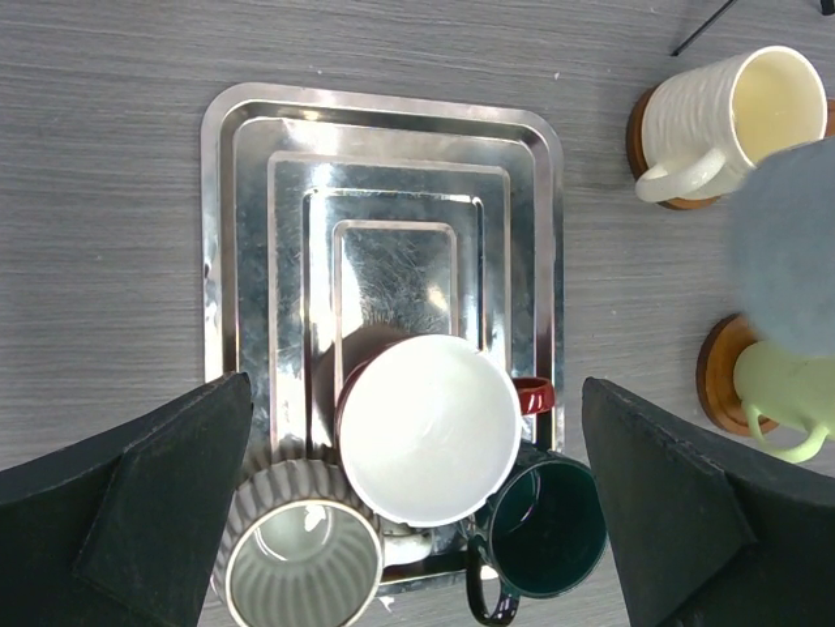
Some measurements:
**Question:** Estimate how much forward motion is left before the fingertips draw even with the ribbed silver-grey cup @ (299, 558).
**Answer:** 3.3cm

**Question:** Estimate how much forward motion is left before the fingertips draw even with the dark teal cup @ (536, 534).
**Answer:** 6.0cm

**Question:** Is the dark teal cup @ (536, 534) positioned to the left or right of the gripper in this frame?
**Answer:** right

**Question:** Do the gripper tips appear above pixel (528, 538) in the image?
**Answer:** yes

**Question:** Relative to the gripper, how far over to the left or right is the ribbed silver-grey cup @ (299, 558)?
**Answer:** left: 7.9cm

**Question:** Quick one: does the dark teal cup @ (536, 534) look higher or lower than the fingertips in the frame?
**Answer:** lower

